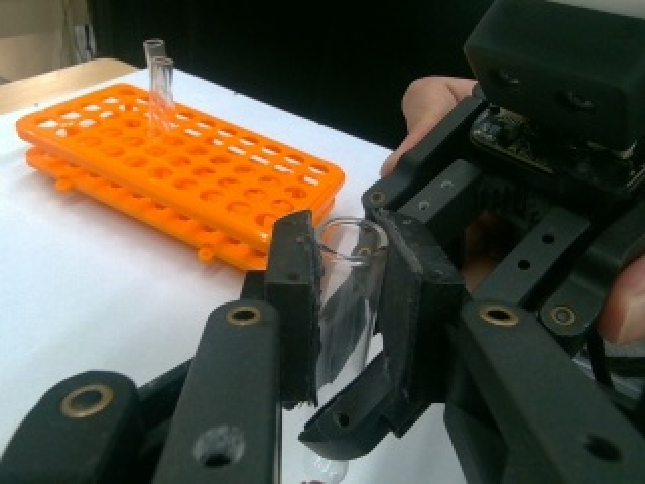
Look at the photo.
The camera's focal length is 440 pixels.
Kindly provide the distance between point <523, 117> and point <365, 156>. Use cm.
Roughly 36.8 cm in a straight line.
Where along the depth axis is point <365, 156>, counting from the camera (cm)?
It's 49.7 cm away.
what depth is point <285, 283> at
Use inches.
3.1 in or so.
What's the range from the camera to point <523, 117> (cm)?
Its depth is about 13.3 cm.
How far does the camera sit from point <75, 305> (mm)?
The camera is 270 mm from point <75, 305>.
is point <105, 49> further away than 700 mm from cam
yes
